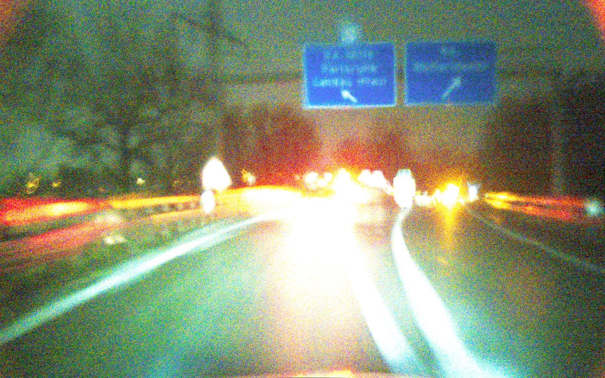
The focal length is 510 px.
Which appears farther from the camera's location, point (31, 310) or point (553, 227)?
point (553, 227)

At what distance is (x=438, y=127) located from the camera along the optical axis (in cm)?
2483

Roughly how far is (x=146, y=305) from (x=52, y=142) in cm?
1419

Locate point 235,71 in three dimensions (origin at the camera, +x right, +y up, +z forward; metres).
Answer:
(-3.54, 5.39, 25.02)

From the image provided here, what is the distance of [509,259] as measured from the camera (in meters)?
11.8

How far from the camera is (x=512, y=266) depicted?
10.4m

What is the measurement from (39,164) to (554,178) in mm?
22802

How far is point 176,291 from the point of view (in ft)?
24.3

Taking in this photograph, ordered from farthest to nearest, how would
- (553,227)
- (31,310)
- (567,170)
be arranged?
1. (567,170)
2. (553,227)
3. (31,310)

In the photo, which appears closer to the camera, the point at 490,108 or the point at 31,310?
the point at 31,310

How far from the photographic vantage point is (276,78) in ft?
81.7

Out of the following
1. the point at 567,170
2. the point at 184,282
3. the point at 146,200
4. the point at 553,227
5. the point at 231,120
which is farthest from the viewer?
the point at 231,120

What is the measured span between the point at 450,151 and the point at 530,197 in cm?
475

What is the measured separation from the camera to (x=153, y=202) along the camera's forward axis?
13.1 m

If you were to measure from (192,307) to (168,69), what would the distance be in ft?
54.3

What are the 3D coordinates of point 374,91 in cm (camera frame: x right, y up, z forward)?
(328, 436, 2474)

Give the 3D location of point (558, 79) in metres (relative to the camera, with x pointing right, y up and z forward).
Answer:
(12.25, 4.96, 24.82)

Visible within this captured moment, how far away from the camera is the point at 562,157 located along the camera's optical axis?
24.8m

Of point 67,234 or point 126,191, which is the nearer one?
point 67,234

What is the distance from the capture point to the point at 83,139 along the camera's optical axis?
22.4 m

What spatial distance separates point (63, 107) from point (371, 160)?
1384 centimetres

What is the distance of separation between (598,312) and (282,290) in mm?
4318

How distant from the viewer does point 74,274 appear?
825cm
